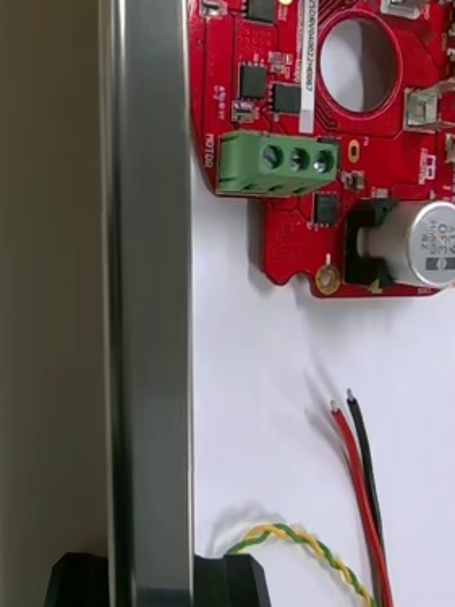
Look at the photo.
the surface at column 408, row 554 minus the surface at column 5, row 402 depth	8.5 cm
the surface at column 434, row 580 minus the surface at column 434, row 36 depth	3.9 cm
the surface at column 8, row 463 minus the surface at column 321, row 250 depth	-4.3 cm
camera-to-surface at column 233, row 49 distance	14.1 cm
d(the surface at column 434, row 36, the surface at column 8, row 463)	14.9 cm
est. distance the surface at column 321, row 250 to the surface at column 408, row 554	10.2 cm
